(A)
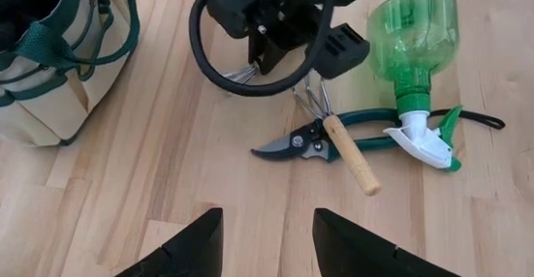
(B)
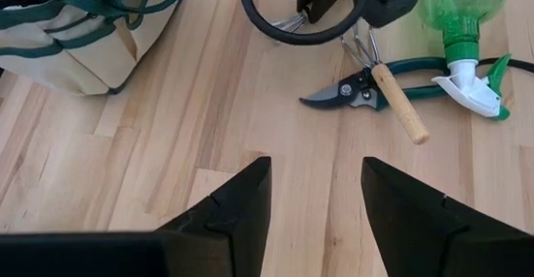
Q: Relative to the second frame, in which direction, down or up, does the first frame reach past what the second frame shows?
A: up
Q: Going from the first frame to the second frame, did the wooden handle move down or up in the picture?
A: up
